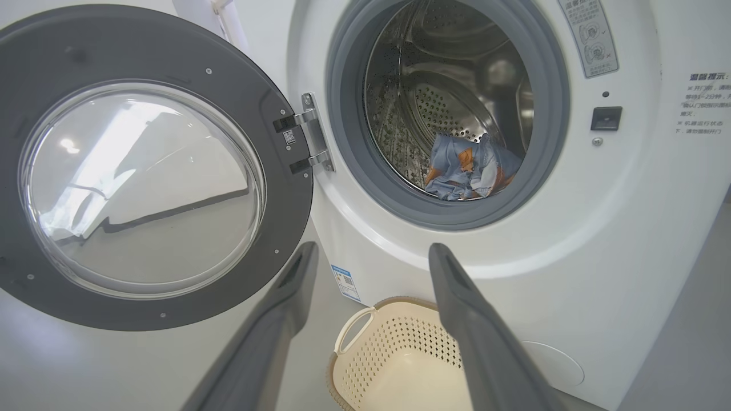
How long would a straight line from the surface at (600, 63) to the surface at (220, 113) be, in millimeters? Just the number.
440
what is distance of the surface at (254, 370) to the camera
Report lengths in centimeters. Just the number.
6.1
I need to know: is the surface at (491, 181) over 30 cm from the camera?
yes
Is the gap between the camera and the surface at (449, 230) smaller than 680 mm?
yes
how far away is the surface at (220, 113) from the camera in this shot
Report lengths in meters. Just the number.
0.395
